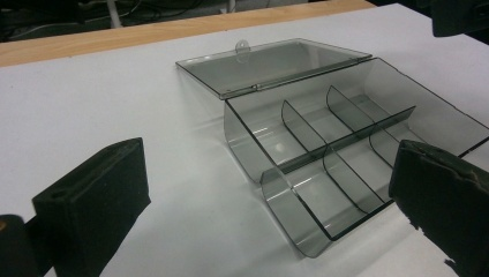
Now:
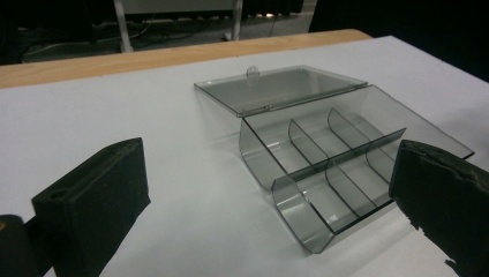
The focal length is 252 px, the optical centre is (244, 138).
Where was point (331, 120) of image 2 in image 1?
[330, 99]
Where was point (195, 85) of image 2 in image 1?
[177, 64]
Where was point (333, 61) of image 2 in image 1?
[334, 33]
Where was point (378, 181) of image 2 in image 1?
[383, 168]
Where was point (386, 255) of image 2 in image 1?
[393, 254]
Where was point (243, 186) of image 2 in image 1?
[229, 178]
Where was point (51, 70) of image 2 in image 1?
[16, 52]
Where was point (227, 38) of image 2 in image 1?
[223, 14]
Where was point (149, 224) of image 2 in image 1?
hidden
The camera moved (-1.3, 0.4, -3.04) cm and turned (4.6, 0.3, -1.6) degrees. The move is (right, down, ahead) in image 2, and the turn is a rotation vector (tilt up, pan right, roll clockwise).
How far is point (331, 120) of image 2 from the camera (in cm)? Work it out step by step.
Match in image 1: (330, 99)
Lens distortion: small
With the camera's turn undone = (330, 99) rotated by (-4.6, -0.3, 1.6) degrees = (329, 122)
Disparity in x = 329 - 331 = -2 px, too small to triangulate
Estimated depth ≈ 28.9 cm
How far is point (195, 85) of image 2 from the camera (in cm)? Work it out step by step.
Match in image 1: (177, 64)
Lens distortion: small
With the camera's turn undone = (177, 64) rotated by (-4.6, -0.3, 1.6) degrees = (179, 84)
Disparity in x = 179 - 195 = -16 px
Pixels from centre = 179 - 244 = -65 px
Depth = (focal length · move right - pixels from centre · move ahead) / disparity = (252 · (-1.3) - (-65) · (-3.04)) / (-16) = (-327.6 - 197.6) / (-16) = -525.2 / (-16) = 32.8 cm
